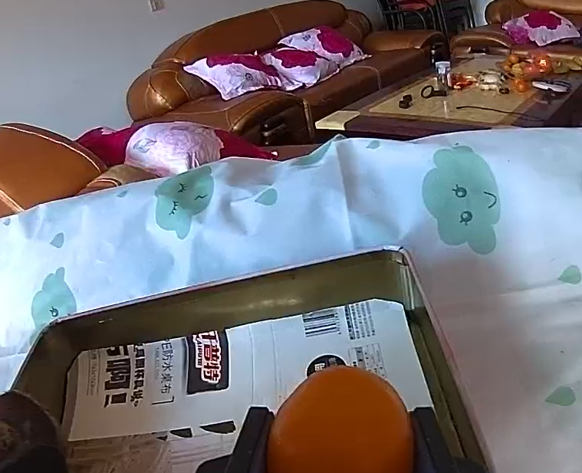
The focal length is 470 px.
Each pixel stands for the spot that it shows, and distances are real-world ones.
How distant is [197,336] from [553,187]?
0.709 ft

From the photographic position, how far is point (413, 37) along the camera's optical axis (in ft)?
10.664

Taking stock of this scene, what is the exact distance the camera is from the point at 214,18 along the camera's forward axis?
2.927 m

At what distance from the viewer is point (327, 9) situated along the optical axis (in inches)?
131.58

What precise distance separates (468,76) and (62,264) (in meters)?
1.917

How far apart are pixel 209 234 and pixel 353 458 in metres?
0.208

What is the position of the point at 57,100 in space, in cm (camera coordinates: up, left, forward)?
(77.2, 128.3, 228.9)

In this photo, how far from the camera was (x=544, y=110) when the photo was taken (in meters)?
1.434

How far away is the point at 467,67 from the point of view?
78.83 inches

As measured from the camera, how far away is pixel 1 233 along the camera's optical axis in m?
0.357

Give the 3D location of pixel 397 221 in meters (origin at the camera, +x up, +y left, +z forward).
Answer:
(0.009, -0.060, 0.262)

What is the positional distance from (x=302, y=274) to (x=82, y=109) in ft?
8.524

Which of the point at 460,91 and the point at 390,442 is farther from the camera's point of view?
the point at 460,91

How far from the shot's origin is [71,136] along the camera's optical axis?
239.6 cm

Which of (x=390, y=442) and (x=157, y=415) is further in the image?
(x=157, y=415)

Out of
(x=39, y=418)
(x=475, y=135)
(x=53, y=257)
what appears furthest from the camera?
(x=53, y=257)

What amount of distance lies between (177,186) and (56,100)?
7.941 feet

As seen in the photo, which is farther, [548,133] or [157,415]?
[548,133]

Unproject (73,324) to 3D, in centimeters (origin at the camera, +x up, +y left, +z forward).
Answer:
(-4.5, 12.0, 23.7)

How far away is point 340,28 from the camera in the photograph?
10.823 ft

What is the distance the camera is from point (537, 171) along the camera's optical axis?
9.66 inches

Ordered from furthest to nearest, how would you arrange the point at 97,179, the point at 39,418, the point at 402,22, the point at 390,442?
the point at 402,22 → the point at 97,179 → the point at 39,418 → the point at 390,442
